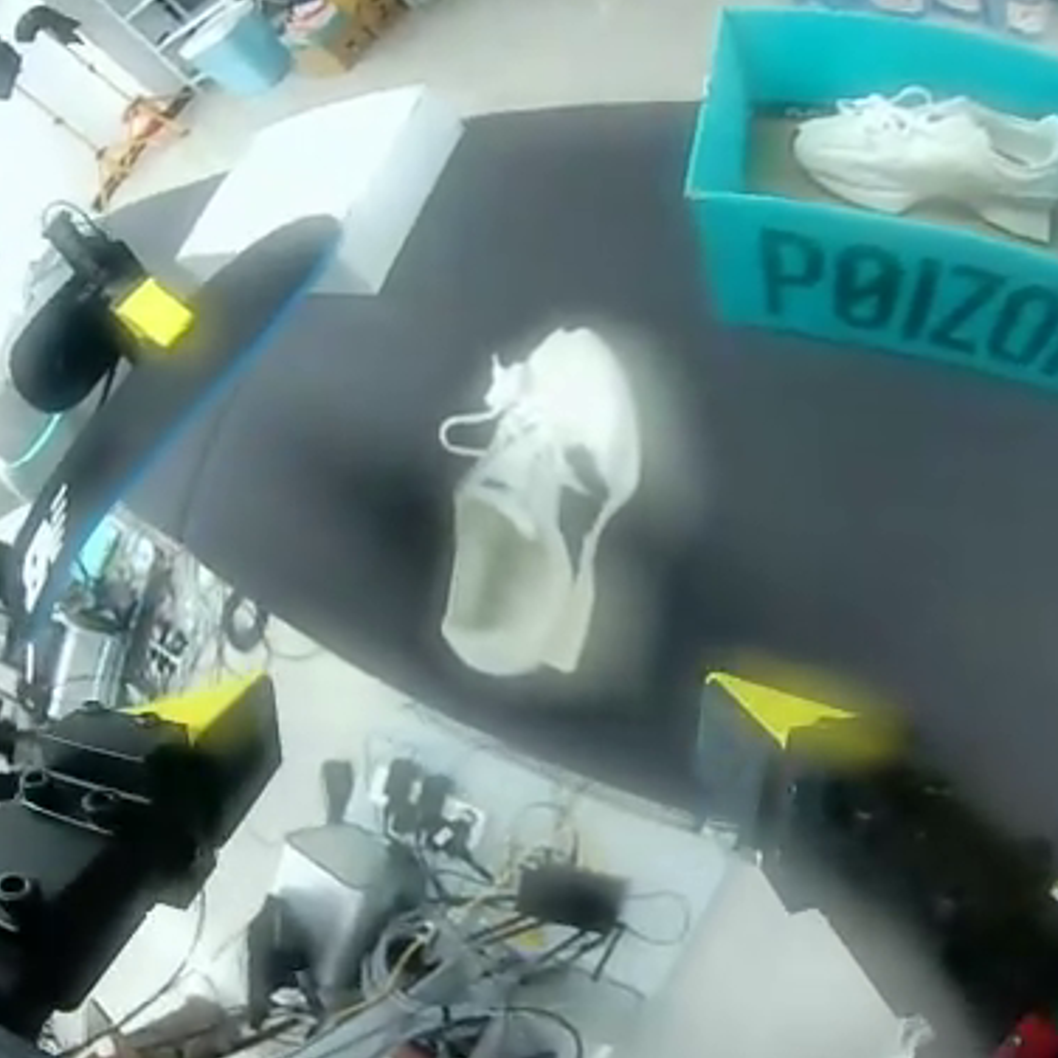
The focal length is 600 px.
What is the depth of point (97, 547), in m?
1.923
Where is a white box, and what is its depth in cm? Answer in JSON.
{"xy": [361, 164], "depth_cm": 64.3}
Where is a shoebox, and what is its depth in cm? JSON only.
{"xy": [980, 308], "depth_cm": 30.8}
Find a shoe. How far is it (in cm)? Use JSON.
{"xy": [555, 468], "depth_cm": 42.3}
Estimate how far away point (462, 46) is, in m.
2.228
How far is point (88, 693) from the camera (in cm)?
160.1
